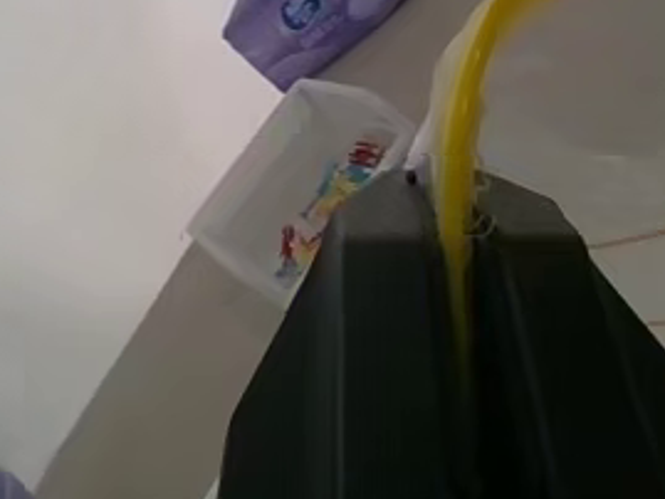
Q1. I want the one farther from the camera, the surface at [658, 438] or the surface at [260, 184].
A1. surface at [260, 184]

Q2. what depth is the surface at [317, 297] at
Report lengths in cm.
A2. 7.2

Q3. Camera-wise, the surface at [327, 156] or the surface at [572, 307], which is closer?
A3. surface at [572, 307]

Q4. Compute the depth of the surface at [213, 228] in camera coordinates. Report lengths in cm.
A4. 52.0

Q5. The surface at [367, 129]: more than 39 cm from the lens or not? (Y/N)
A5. Y.

